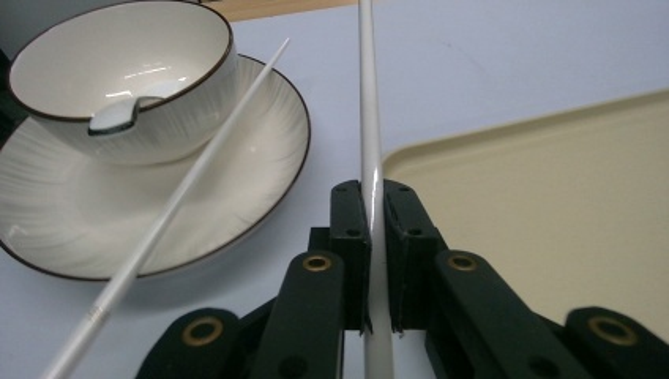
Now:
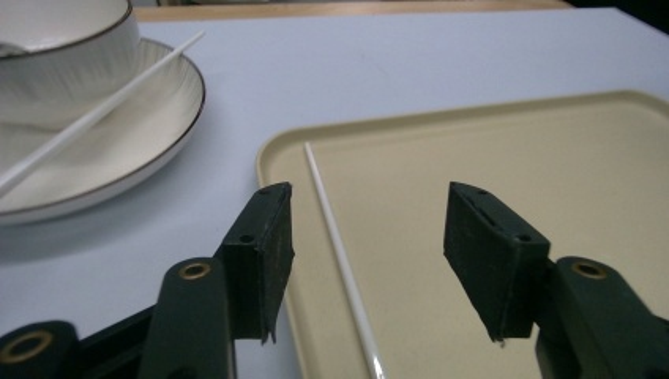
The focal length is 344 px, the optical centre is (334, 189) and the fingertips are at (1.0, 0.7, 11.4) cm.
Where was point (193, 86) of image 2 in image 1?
[290, 102]
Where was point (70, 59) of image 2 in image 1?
[188, 101]
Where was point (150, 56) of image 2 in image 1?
[239, 71]
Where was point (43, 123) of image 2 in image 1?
[162, 161]
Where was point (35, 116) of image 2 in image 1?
[155, 157]
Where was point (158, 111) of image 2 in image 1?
[256, 131]
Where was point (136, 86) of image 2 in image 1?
[241, 112]
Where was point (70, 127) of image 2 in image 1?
[192, 168]
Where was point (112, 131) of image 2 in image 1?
[217, 158]
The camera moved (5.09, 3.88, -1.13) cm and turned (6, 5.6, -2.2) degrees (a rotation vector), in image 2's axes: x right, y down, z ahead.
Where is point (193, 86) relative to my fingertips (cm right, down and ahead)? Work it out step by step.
Same point in image 1: (290, 102)
Lens distortion: small
Without the rotation = (290, 102) rotated by (-6, -5.6, 2.2) degrees = (259, 136)
Parallax in x = 259 - 193 = 66 px
Pixels from centre = 259 - 334 = -75 px
Depth = (focal length * move right - pixels from centre * move ahead) / parallax = (344 * 5.09 - (-75) * (-1.13)) / 66 = (1750.96 - 84.75) / 66 = 1666.21 / 66 = 25.2 cm
Right of the camera ~ -10.5 cm
Down from the camera ~ -7.7 cm
From the fingertips = (right, down, depth) - fingertips = (-10.5, -7.7, 25.2) - (1.0, 0.7, 11.4) = (-11.5, -8.4, 13.8) cm
Would the fingertips close on that exact spot? no
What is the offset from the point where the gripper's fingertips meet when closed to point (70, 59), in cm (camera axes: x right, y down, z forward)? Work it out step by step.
Same point in image 1: (188, 101)
Lens distortion: small
Without the rotation = (188, 101) rotated by (-6, -5.6, 2.2) degrees = (153, 129)
Parallax in x = 153 - 70 = 83 px
Pixels from centre = 153 - 334 = -181 px
Depth = (focal length * move right - pixels from centre * move ahead) / parallax = (344 * 5.09 - (-181) * (-1.13)) / 83 = (1750.96 - 204.53) / 83 = 1546.43 / 83 = 18.6 cm
Right of the camera ~ -14.5 cm
Down from the camera ~ -7.1 cm
From the fingertips = (right, down, depth) - fingertips = (-14.5, -7.1, 18.6) - (1.0, 0.7, 11.4) = (-15.5, -7.8, 7.2) cm
Would the fingertips close on that exact spot? no
